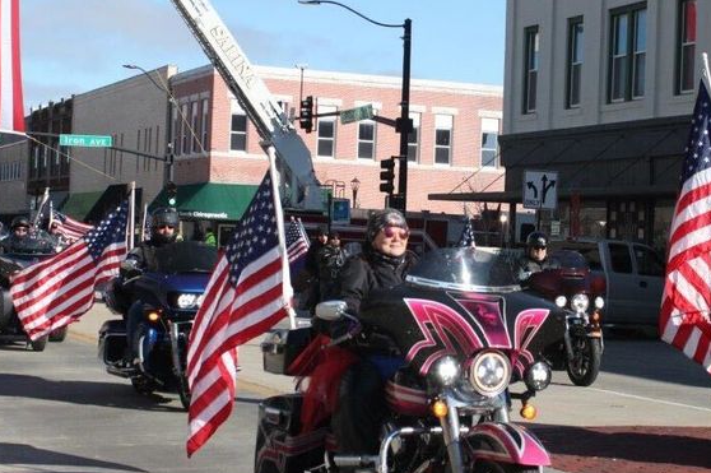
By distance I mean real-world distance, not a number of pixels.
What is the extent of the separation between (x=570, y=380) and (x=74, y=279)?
6.07 metres

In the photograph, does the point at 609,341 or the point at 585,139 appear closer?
the point at 609,341

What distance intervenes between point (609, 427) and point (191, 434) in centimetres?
531

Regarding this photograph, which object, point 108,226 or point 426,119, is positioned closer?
point 108,226

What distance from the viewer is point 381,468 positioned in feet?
22.8

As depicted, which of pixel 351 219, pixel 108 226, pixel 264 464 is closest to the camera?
pixel 264 464

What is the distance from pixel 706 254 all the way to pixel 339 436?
545 cm

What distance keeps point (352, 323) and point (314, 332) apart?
0.67m

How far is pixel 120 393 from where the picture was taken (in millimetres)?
15363

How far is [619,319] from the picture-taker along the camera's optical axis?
91.1ft

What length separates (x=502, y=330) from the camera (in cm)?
691

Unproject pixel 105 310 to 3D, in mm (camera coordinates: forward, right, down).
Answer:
(32416, -5345, 1576)

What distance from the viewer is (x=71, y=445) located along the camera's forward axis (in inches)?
448

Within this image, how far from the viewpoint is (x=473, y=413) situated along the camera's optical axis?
6.86 meters

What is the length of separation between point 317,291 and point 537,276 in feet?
31.1

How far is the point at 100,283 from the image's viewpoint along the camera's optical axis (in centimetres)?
1887

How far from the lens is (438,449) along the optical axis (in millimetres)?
6876

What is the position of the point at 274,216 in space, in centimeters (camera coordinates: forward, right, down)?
(950, -51, -13)

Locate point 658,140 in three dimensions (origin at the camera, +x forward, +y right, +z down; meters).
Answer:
(36.84, 7.42, -2.34)

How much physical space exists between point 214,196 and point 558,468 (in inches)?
2046

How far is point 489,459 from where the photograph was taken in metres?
6.54

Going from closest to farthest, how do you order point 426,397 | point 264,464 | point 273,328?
point 426,397 < point 264,464 < point 273,328

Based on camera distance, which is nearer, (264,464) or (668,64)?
(264,464)
